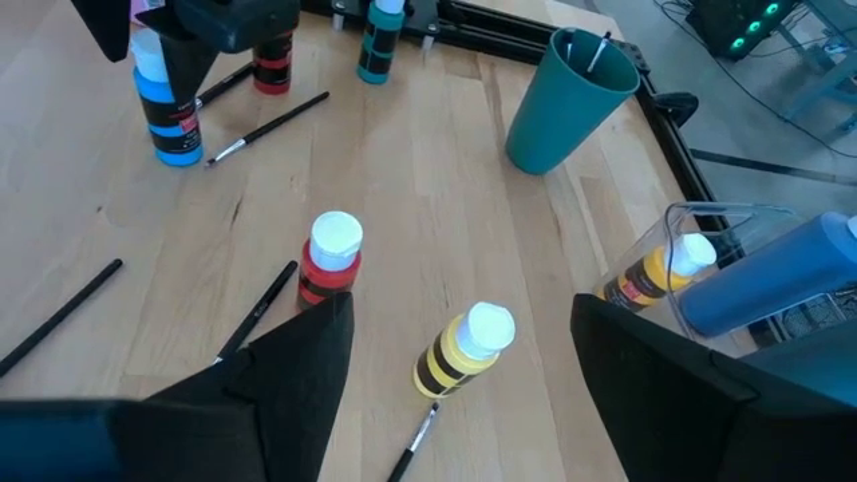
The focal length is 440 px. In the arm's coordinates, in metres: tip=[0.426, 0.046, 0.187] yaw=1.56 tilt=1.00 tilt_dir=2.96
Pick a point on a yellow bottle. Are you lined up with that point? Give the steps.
Yellow bottle: at (461, 350)
Going straight down, the gripper lands at: (357, 448)
Gap right in the picture ≈ 0.043 m
Gap up in the picture ≈ 0.039 m
Picture right, in the arm's axes = (cos(yaw), sin(yaw)) = (cos(1.56), sin(1.56)) = (0.011, 1.000)
Picture up, in the arm's axes = (-sin(yaw), cos(yaw)) = (-1.000, 0.011)
Move = gap right × picture right + gap up × picture up = 0.043 × (0.011, 1.000) + 0.039 × (-1.000, 0.011) = (-0.039, 0.043) m
Target = tip + move = (0.426, 0.046) + (-0.039, 0.043) = (0.387, 0.089) m
Distance to move = √((-0.039)² + 0.043²) = 0.058 m
Lined up (within 0.02 m)? 0.058 ≥ 0.02, so no
